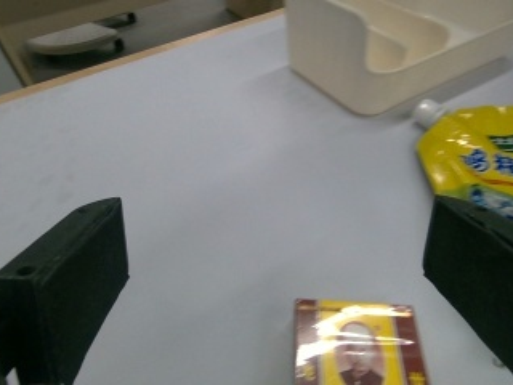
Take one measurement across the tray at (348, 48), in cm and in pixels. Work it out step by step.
Actual span ≈ 22.8 cm
Edges: (290, 64), (508, 64)
Span in the image = 508 - 290 = 218 px
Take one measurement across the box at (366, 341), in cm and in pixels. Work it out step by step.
Actual span ≈ 5.8 cm
Edges: (294, 341), (419, 341)
Span in the image = 419 - 294 = 125 px
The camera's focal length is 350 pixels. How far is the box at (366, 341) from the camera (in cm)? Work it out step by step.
Distance = focal length * actual span / span in the image = 350 * 5.8 / 125 = 16.2 cm
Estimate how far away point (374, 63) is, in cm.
30.6
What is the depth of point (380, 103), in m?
0.298
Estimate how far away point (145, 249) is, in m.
0.235
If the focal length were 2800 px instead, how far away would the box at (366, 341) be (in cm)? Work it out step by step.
Distance = focal length * actual span / span in the image = 2800 * 5.8 / 125 = 129.9 cm
